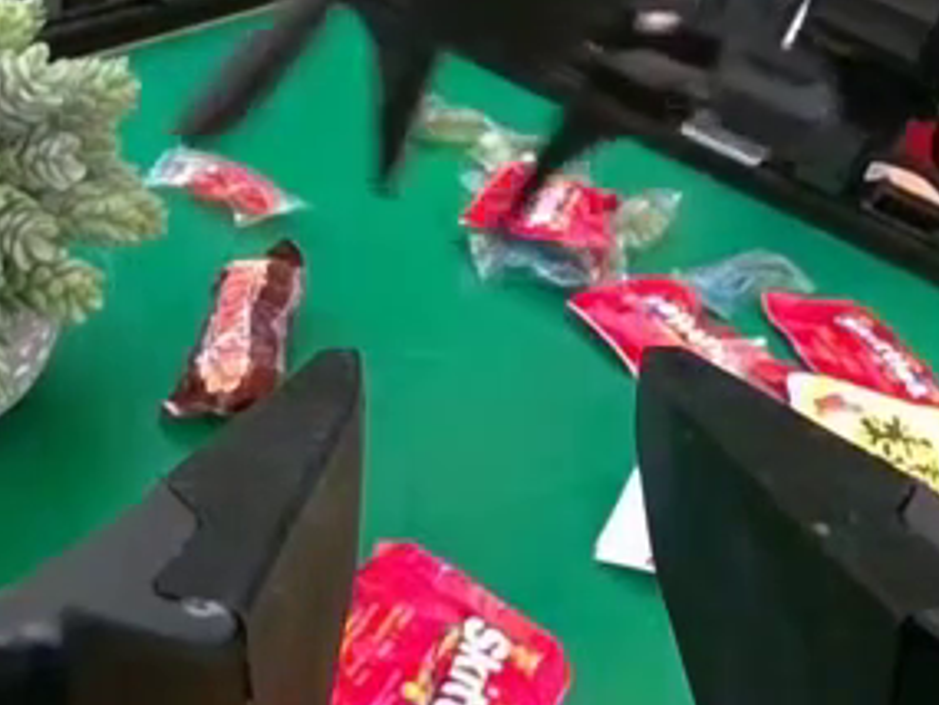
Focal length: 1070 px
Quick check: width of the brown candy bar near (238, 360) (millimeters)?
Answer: ~33 mm
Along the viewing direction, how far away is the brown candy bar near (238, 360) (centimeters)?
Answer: ~38.8 cm
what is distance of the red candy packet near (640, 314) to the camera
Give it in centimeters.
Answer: ~48.9 cm
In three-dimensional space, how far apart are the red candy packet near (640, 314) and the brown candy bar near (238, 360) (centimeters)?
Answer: ~20.0 cm
